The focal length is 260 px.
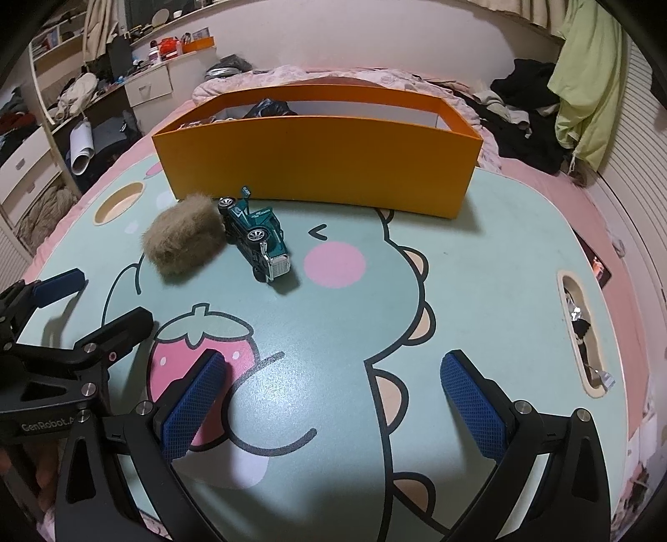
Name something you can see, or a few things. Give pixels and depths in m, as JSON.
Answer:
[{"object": "pouch", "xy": [183, 237], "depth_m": 0.134}, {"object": "truck", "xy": [259, 237], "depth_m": 0.124}]

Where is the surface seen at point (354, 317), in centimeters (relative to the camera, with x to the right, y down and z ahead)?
(1.2, 2.0, 13.0)

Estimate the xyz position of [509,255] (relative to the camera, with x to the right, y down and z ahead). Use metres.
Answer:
(0.131, -0.017, 0.155)

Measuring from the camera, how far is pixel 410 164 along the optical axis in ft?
0.471

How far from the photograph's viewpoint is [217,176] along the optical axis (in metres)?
0.169

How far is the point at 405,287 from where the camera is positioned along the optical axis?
14.1 centimetres

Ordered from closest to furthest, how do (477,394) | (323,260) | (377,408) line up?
1. (477,394)
2. (377,408)
3. (323,260)

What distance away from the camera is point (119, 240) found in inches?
6.73

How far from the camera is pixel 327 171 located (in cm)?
15.8

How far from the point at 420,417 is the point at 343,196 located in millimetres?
145

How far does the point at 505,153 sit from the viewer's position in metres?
0.582

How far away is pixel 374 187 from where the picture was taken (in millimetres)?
163

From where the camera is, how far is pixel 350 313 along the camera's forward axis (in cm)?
13.1

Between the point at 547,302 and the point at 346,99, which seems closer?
the point at 547,302

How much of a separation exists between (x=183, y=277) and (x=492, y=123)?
1039 mm

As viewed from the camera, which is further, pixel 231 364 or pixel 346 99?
pixel 346 99

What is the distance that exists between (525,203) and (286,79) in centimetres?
68.3

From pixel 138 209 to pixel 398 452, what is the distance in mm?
285
